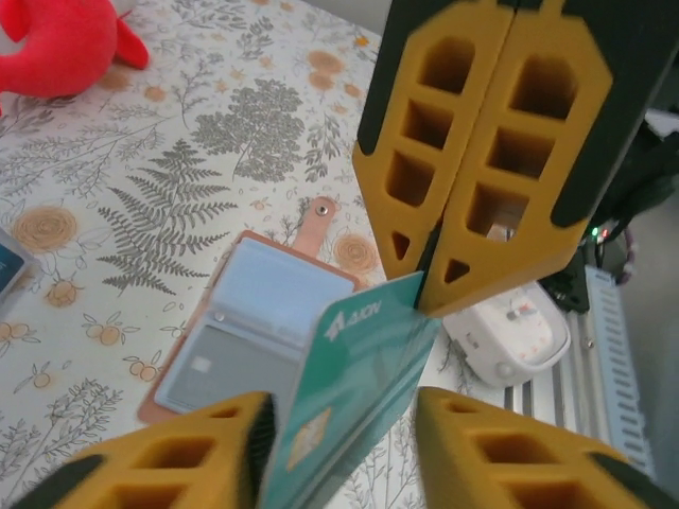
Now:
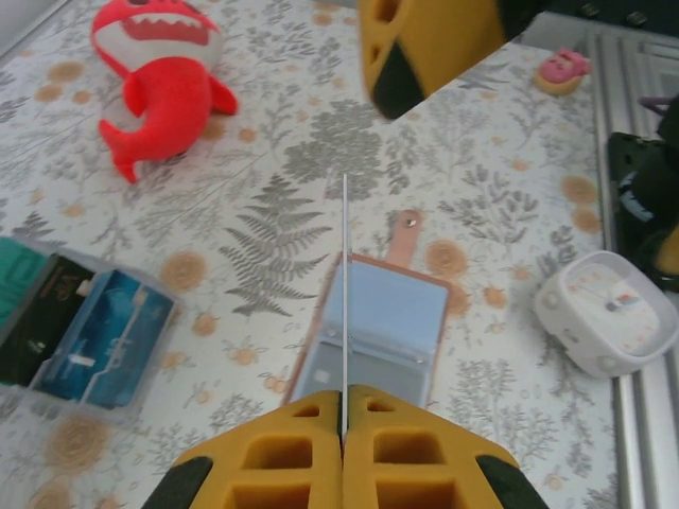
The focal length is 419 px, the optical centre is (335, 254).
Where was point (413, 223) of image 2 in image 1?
[325, 212]
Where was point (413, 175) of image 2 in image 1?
[332, 166]
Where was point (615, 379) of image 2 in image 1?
[509, 388]
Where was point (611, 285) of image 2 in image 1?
[513, 296]
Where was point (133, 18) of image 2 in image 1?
out of view
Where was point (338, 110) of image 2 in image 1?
[263, 89]
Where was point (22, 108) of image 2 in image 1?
out of view
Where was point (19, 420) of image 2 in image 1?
out of view
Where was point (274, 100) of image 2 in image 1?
[192, 64]
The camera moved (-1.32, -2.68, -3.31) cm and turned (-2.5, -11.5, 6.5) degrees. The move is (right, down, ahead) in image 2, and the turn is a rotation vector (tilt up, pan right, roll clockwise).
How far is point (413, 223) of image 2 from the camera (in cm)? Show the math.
Same point in image 1: (325, 212)
Lens distortion: small
With the camera's turn undone = (325, 212) rotated by (2.5, 11.5, -6.5) degrees = (404, 189)
Shift in y = 189 − 223 = -34 px
Pixels from centre = 189 − 254 = -65 px
Depth = (focal length × move down − pixels from centre × move ahead) / shift = (419 × (-2.68) − (-65) × (-3.31)) / (-34) = (-1122.92 − 215.15) / (-34) = -1338.07 / (-34) = 39.4 cm
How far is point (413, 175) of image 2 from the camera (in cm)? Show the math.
Same point in image 1: (332, 166)
Lens distortion: small
With the camera's turn undone = (332, 166) rotated by (2.5, 11.5, -6.5) degrees = (406, 141)
Shift in y = 141 − 175 = -34 px
Pixels from centre = 141 − 254 = -113 px
Depth = (focal length × move down − pixels from centre × move ahead) / shift = (419 × (-2.68) − (-113) × (-3.31)) / (-34) = (-1122.92 − 374.03) / (-34) = -1496.95 / (-34) = 44.0 cm
